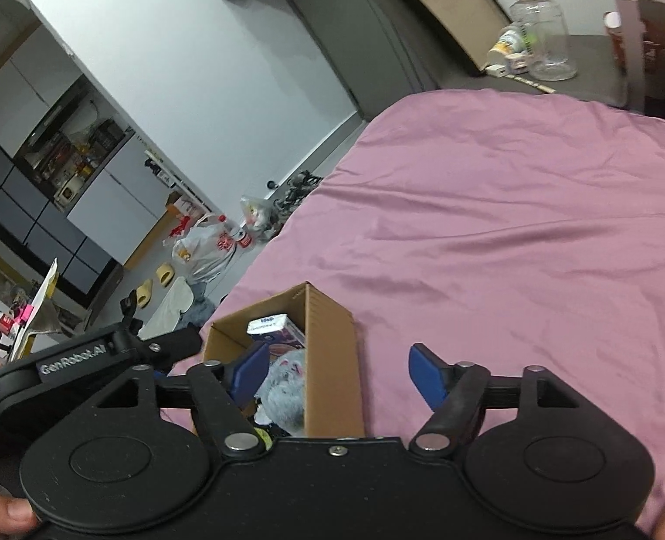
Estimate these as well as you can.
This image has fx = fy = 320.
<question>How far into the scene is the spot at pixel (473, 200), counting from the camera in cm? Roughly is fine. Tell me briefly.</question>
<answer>Estimated at 37 centimetres.</answer>
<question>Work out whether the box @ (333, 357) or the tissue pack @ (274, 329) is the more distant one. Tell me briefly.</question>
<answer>Probably the tissue pack.</answer>
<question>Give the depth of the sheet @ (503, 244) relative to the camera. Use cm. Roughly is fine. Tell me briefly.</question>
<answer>Its depth is about 32 centimetres.</answer>
